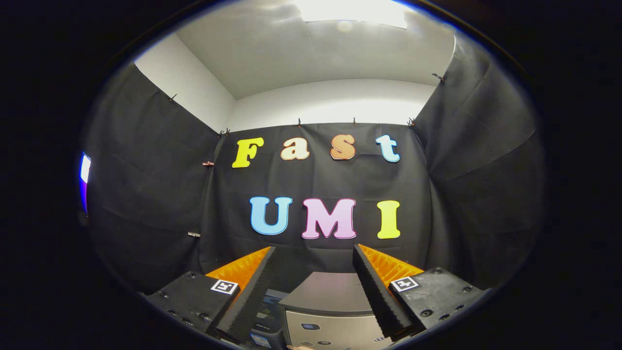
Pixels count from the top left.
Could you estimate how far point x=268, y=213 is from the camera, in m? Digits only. 1.05
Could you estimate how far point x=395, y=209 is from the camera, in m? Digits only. 0.96
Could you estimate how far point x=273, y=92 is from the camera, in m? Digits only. 2.54
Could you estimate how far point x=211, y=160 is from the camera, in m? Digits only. 1.30
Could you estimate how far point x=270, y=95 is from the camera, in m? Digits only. 2.51
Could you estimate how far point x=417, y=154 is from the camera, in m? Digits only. 1.11
